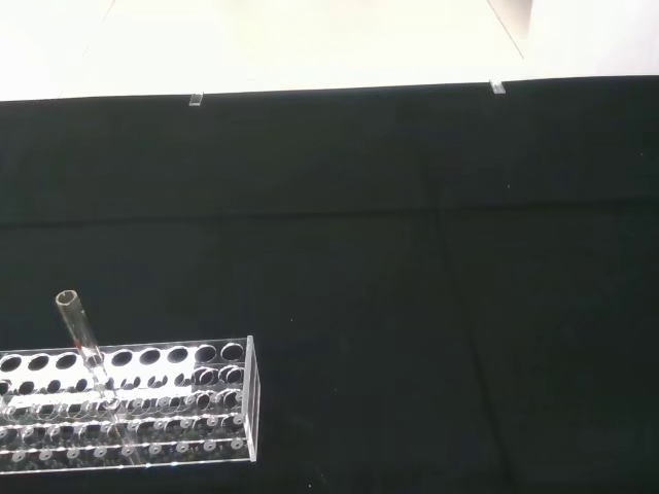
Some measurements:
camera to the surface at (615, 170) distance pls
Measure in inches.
roughly 34.7 inches
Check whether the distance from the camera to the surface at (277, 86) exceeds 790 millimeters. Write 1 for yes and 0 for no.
1
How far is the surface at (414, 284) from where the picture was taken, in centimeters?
roughly 71.3 centimeters
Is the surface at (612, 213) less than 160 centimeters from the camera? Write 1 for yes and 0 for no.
1
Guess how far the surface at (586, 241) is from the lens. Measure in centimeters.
roughly 76.7 centimeters
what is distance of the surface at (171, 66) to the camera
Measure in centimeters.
roughly 109.0 centimeters
